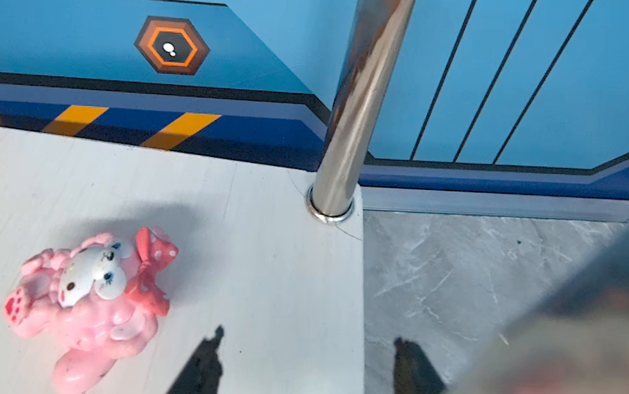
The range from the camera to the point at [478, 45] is twenty-eight centimetres.
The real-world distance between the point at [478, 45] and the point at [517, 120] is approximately nine centimetres.
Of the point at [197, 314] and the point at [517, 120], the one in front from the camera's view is the point at [197, 314].
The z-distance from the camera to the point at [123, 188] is twenty-six centimetres.
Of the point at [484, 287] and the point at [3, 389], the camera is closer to the point at [3, 389].
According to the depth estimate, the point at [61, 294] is nineteen centimetres from the camera.
